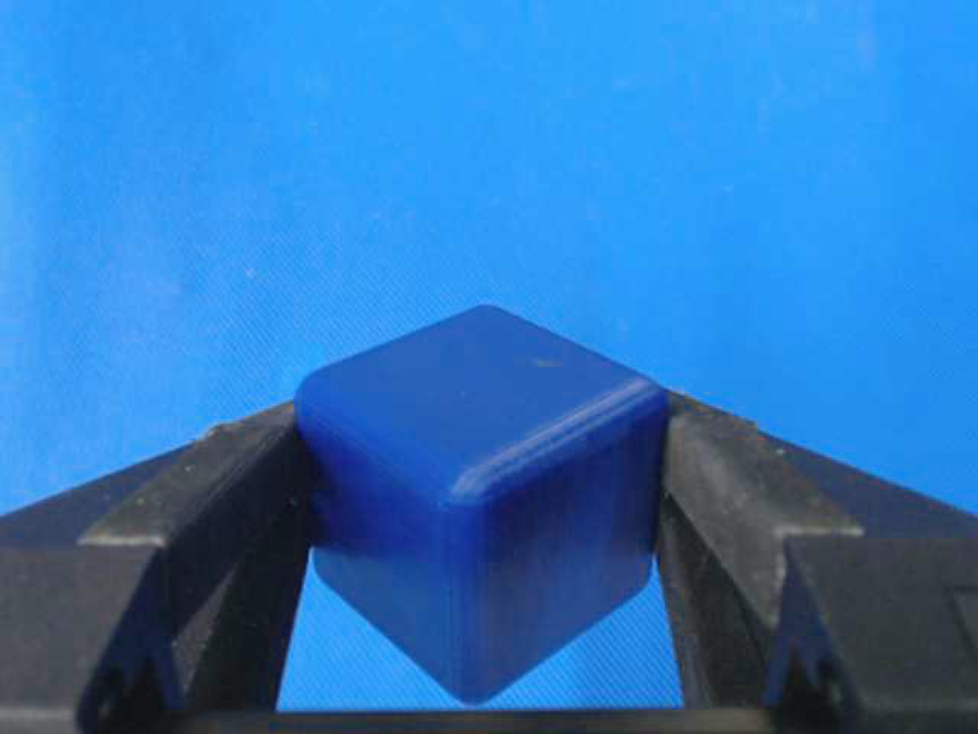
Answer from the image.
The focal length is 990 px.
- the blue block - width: 5 centimetres
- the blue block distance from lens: 12 centimetres
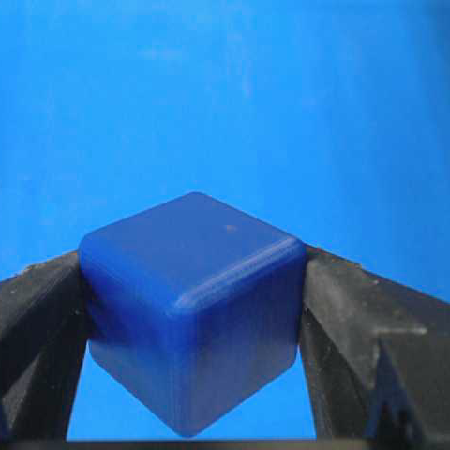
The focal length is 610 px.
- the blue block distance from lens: 12 centimetres
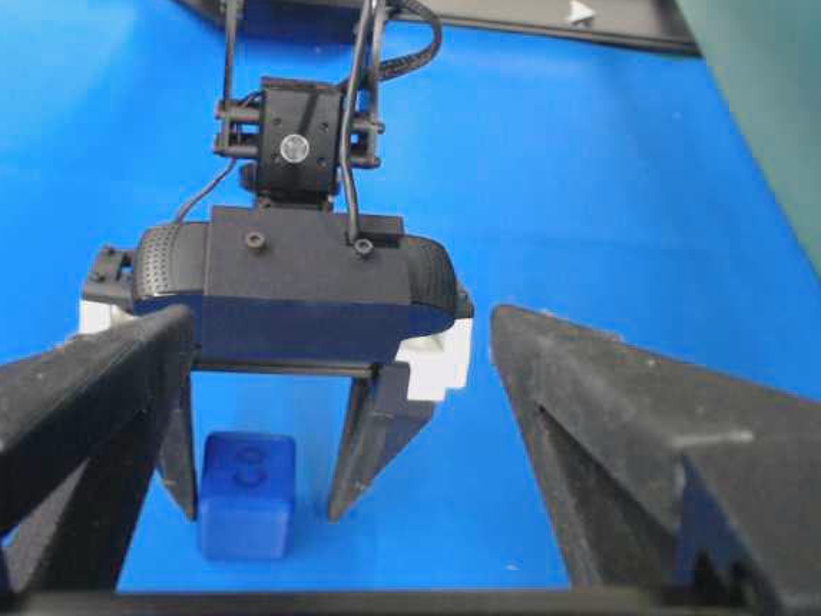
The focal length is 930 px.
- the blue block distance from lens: 37 centimetres
